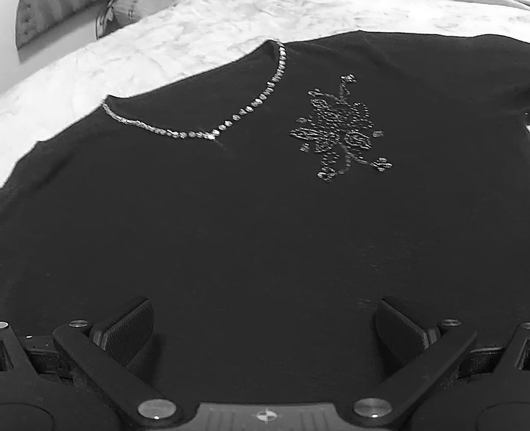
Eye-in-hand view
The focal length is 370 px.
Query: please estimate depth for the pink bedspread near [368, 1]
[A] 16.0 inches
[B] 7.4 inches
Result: A
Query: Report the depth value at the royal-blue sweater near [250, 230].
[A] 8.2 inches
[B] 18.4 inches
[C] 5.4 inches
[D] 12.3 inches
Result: A
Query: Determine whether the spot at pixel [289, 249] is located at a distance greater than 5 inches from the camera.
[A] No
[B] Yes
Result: B
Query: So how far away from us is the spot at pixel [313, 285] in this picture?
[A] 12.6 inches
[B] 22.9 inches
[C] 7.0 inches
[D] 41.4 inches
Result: C
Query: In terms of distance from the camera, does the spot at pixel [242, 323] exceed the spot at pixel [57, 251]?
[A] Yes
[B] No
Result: B
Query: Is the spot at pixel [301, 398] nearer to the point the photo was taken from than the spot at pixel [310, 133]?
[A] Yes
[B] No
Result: A
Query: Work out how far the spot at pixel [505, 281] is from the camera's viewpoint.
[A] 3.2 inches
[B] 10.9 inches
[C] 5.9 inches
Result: C
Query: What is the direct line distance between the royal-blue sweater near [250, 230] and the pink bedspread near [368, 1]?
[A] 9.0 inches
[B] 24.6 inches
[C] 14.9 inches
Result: C
